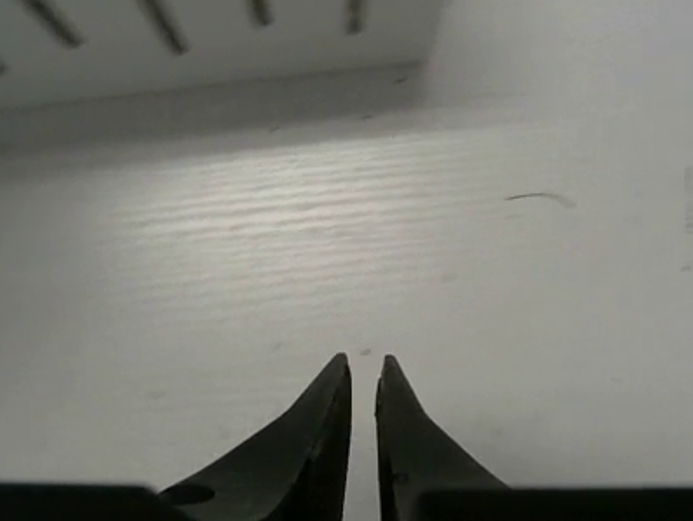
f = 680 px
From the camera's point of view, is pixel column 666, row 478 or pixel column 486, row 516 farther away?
Pixel column 666, row 478
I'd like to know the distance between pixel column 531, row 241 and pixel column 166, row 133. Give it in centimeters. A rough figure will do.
About 15cm
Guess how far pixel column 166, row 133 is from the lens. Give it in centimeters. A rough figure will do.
About 28cm
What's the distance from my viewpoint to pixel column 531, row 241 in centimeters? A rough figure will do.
About 28cm
